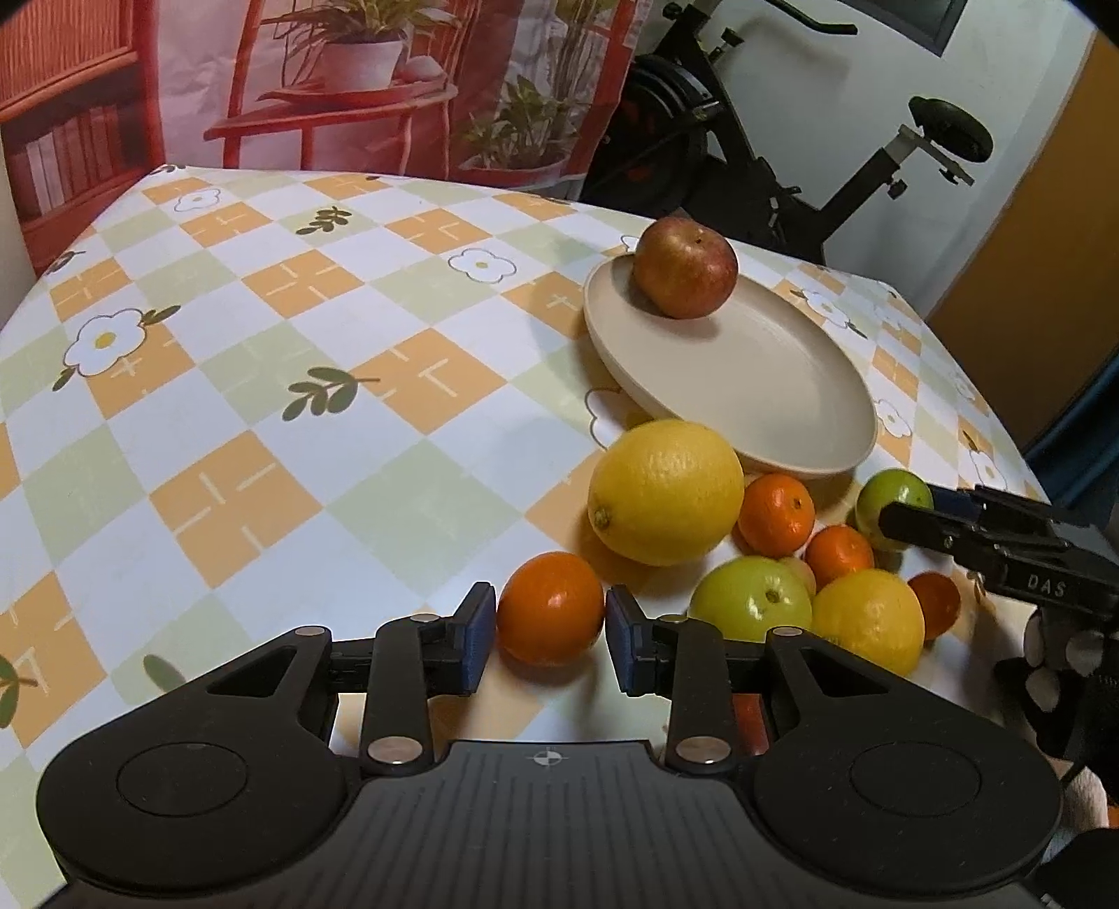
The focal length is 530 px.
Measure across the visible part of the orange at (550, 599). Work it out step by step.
Actual size ≈ 3.5 cm
Endpoints: (550, 552), (550, 668)
Size in the image = 668 - 552 = 116 px
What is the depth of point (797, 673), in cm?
7.8
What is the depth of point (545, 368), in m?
0.271
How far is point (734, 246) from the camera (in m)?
0.460
